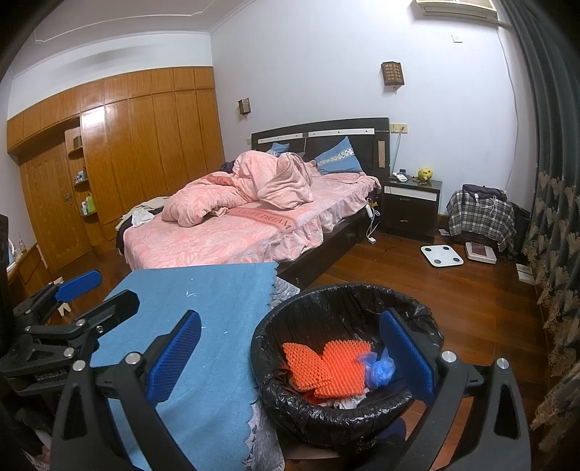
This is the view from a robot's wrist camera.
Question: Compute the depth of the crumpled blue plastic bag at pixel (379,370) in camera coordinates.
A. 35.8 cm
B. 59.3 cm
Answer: A.

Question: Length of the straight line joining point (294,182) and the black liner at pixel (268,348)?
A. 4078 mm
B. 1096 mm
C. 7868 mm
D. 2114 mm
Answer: B.

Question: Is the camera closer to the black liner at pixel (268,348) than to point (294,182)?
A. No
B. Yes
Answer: B.

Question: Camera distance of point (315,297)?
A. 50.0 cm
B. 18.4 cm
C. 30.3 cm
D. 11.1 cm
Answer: A.

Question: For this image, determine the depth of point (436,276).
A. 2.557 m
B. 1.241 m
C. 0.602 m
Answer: B.

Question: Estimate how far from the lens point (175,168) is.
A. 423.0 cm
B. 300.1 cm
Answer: B.

